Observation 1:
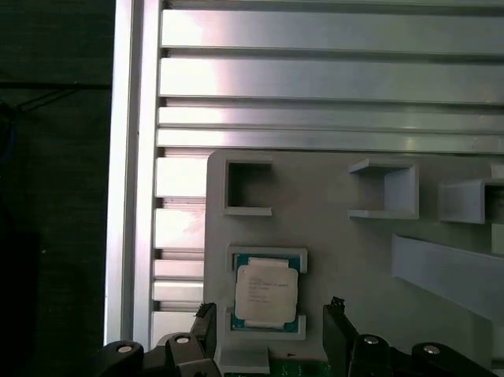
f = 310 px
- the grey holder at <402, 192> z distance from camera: 0.210m
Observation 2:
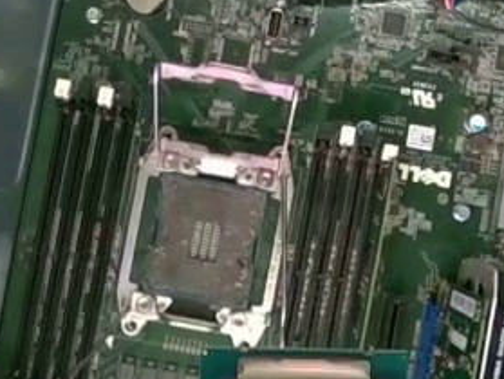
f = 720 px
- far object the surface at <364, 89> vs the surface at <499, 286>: the surface at <364, 89>
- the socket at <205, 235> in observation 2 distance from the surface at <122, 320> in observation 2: 0.057m
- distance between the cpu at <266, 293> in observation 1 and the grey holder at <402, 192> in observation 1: 0.116m
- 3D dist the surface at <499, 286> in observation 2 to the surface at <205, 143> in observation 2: 0.151m
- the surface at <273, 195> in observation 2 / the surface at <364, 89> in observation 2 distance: 0.069m
